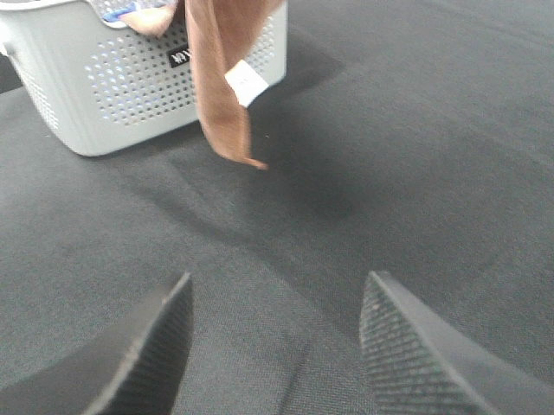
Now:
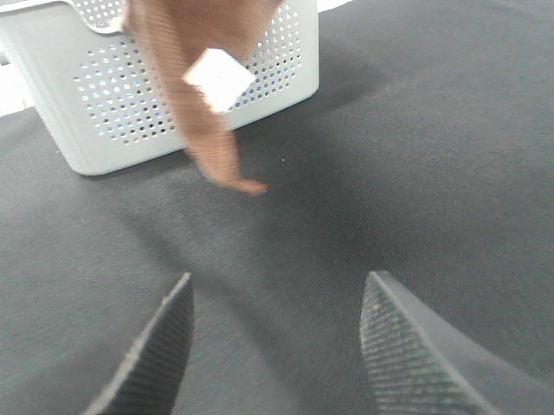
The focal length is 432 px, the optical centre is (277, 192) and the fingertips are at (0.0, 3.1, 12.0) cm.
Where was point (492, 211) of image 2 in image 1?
[436, 168]
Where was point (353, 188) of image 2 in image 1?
[330, 157]
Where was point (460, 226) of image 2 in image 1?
[414, 180]
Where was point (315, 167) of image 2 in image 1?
[295, 141]
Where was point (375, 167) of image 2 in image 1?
[344, 140]
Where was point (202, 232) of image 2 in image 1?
[211, 197]
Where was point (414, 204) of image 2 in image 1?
[378, 166]
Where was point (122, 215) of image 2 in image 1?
[133, 189]
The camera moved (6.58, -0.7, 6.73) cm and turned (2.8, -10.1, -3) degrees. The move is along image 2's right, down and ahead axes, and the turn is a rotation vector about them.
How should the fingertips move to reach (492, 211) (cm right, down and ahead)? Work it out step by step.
In image 1: (436, 168)
Lens distortion: small
Corrected for the turn = (436, 168) rotated by (-2.8, 10.1, 3) degrees = (530, 199)
Shift in x = 530 - 492 = 38 px
Pixels from centre = 530 - 277 = 253 px
Depth = (focal length * move right - pixels from centre * move ahead) / shift = (432 * 6.58 - 253 * 6.73) / 38 = (2842.56 - 1702.69) / 38 = 1139.87 / 38 = 30.0 cm
Right of the camera = (x - centre x) * depth / focal length = (492 - 277) * 30.0 / 432 = 14.9 cm
Down from the camera = (y - centre y) * depth / focal length = (211 - 192) * 30.0 / 432 = 1.3 cm
From the fingertips = (right, down, depth) - fingertips = (14.9, 1.3, 30.0) - (0.0, 3.1, 12.0) = (14.9, -1.8, 18.0) cm
Between the fingers? no
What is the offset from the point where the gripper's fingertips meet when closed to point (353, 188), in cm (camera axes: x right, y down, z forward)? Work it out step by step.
In image 1: (330, 157)
Lens distortion: small
Corrected for the turn = (330, 157) rotated by (-2.8, 10.1, 3) degrees = (411, 182)
Shift in x = 411 - 353 = 58 px
Pixels from centre = 411 - 277 = 134 px
Depth = (focal length * move right - pixels from centre * move ahead) / shift = (432 * 6.58 - 134 * 6.73) / 58 = (2842.56 - 901.82) / 58 = 1940.74 / 58 = 33.5 cm
Right of the camera = (x - centre x) * depth / focal length = (353 - 277) * 33.5 / 432 = 5.9 cm
Down from the camera = (y - centre y) * depth / focal length = (188 - 192) * 33.5 / 432 = -0.3 cm
From the fingertips = (right, down, depth) - fingertips = (5.9, -0.3, 33.5) - (0.0, 3.1, 12.0) = (5.9, -3.4, 21.5) cm
Between the fingers? no
